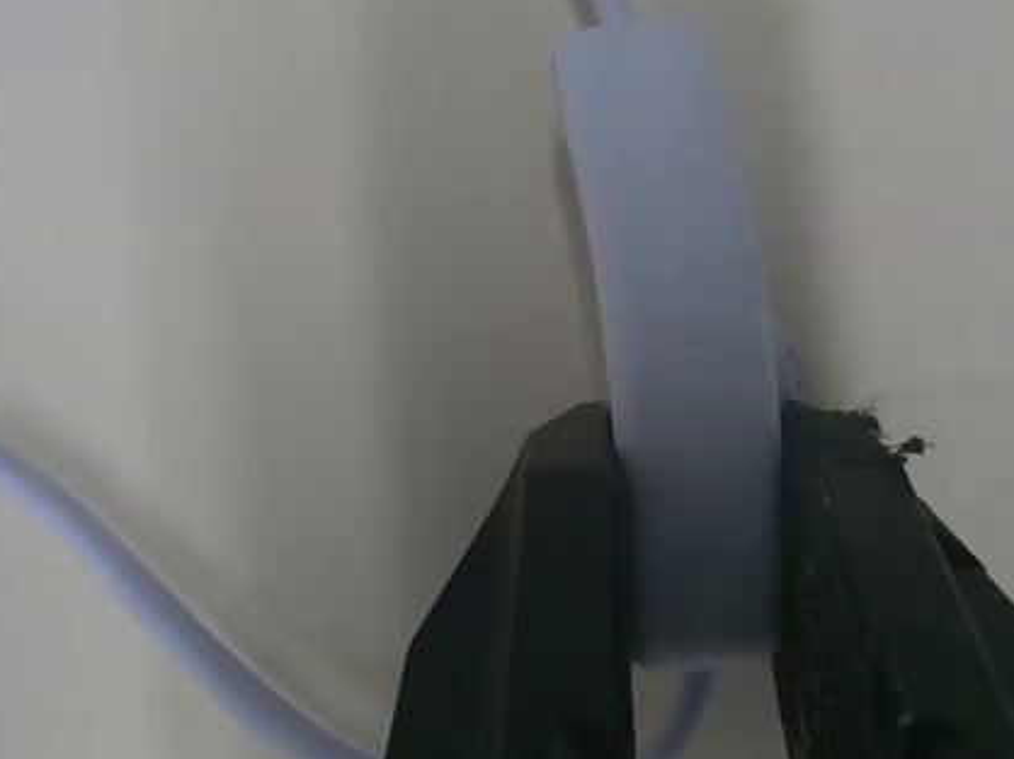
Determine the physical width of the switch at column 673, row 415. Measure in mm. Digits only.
15
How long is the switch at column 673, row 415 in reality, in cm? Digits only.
5.6
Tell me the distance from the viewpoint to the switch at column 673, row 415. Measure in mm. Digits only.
80
